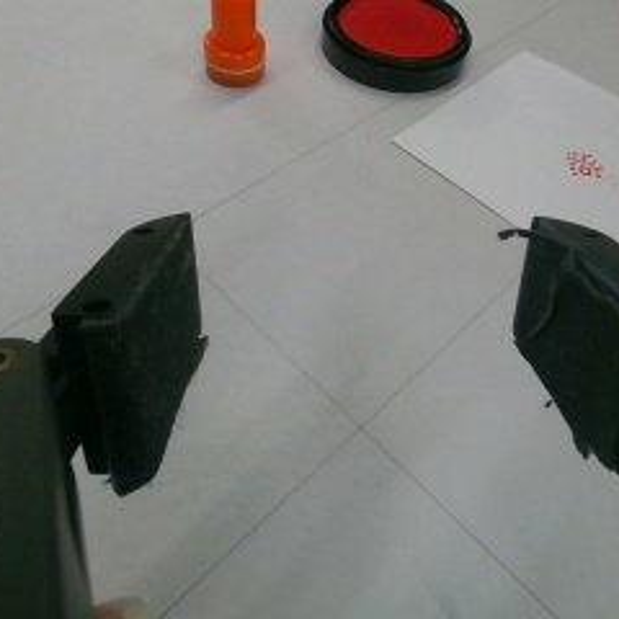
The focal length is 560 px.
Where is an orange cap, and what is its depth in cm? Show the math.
Position in the image: (233, 39)
Endpoints: (205, 43), (264, 43)
Size in pixels = 264 − 205 = 59 px
Actual size ≈ 2.4 cm
Depth = focal length × actual size ÷ size in pixels = 560 × 2.4 ÷ 59 = 22.8 cm
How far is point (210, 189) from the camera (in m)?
0.20
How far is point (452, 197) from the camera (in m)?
0.21
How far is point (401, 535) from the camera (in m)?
0.14
